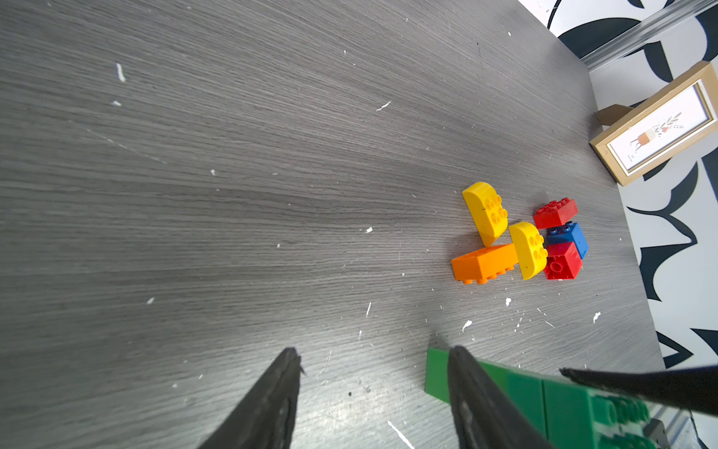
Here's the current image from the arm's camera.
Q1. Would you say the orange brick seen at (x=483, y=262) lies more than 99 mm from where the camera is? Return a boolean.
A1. True

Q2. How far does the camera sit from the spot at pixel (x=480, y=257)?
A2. Approx. 227 mm.

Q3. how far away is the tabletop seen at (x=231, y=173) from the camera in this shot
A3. Approx. 169 mm.

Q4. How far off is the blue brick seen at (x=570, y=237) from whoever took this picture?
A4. Approx. 338 mm.

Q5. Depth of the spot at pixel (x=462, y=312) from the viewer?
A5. Approx. 248 mm.

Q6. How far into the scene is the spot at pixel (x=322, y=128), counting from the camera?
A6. Approx. 209 mm.

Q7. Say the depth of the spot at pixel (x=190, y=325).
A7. Approx. 145 mm.

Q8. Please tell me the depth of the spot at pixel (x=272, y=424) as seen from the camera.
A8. Approx. 80 mm.

